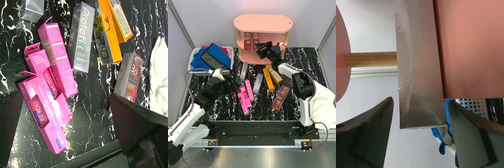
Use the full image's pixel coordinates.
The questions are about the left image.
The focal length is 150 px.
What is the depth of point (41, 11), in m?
0.291
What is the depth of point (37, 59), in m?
0.294
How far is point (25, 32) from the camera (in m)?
0.317
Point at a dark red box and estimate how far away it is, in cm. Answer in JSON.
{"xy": [130, 77], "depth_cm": 44.0}
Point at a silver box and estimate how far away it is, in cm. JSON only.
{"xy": [80, 37], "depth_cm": 34.9}
